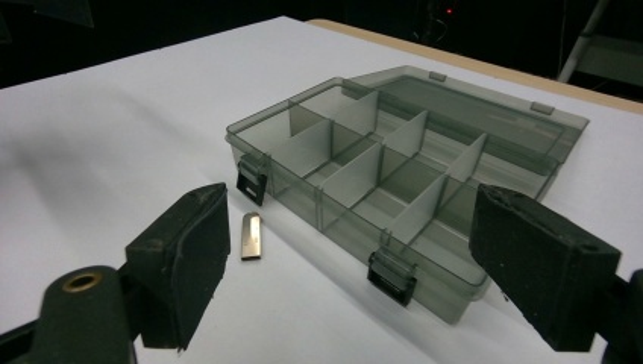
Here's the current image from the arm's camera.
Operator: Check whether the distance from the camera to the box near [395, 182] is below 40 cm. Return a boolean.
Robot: true
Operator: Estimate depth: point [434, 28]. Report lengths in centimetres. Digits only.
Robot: 172
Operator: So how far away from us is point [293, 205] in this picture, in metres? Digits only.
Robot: 0.23
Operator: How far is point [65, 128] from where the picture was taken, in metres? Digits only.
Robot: 0.32
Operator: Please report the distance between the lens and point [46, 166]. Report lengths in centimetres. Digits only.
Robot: 28
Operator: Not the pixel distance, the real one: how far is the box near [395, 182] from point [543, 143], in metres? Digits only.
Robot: 0.16
